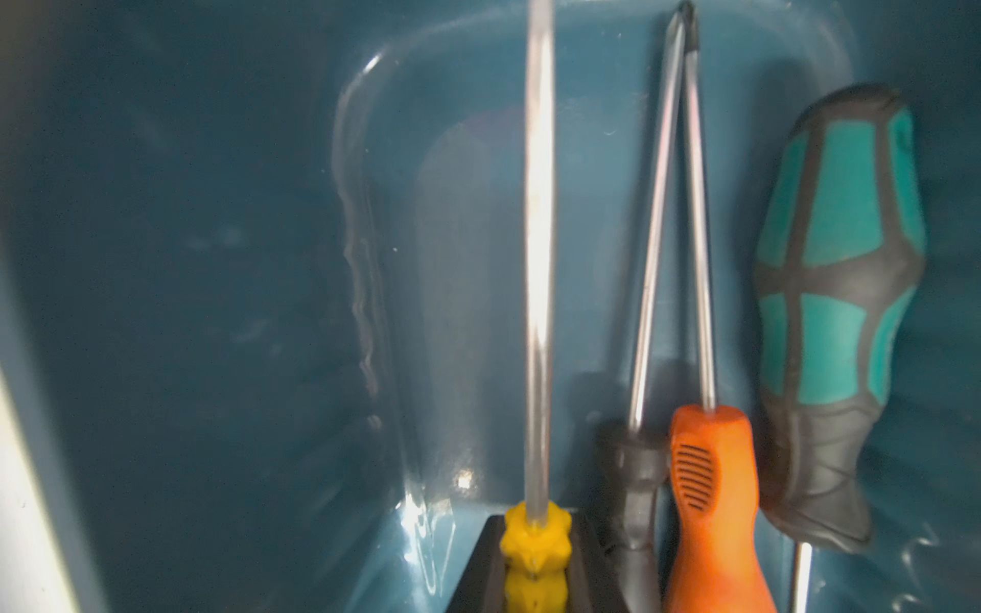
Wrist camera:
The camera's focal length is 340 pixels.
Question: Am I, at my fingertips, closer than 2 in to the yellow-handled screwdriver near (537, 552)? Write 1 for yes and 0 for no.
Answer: 1

